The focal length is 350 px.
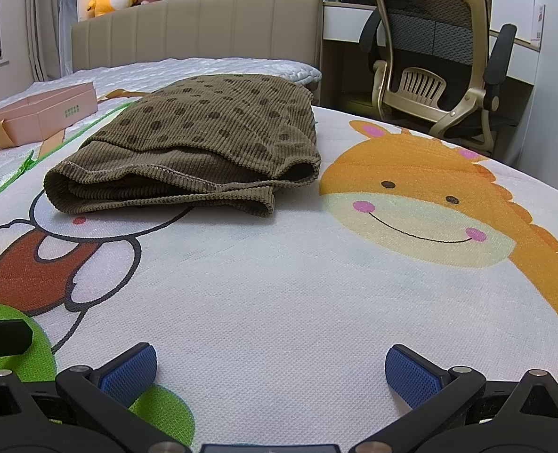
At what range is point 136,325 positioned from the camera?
0.538 ft

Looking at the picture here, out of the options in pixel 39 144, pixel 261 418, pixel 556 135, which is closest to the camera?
pixel 261 418

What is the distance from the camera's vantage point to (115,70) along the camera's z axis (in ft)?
4.653

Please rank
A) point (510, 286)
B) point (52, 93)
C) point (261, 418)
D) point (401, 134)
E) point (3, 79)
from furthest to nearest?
point (3, 79), point (52, 93), point (401, 134), point (510, 286), point (261, 418)

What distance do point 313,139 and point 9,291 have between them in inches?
10.91

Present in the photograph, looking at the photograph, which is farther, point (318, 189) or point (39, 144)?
point (39, 144)

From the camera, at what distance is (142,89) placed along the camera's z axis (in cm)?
85.3

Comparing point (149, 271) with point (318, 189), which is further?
point (318, 189)

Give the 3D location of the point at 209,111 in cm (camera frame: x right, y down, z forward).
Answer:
(-5.9, -10.1, 29.1)

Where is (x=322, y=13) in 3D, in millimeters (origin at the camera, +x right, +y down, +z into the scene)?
(182, -889, 1264)

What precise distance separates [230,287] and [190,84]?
255mm

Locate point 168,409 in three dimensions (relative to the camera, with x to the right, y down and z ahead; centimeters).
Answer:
(-4.5, 7.4, 12.5)

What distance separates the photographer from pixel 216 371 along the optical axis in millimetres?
144

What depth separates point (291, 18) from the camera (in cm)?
126.9

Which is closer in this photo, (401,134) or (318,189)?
(318,189)

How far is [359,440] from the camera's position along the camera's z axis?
0.382 ft

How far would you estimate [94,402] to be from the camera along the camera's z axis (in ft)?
0.210

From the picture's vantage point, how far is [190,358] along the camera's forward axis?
149 mm

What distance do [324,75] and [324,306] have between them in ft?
4.789

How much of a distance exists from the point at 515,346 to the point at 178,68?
1.358 m

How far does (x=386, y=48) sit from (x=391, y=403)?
1.368 metres

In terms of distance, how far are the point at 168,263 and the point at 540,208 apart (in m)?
0.347

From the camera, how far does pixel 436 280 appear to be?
0.199m
